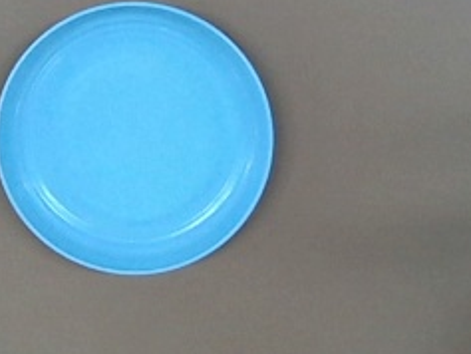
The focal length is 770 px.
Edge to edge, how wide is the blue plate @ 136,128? 19.8 cm.
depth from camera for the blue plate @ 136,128 55.9 cm.
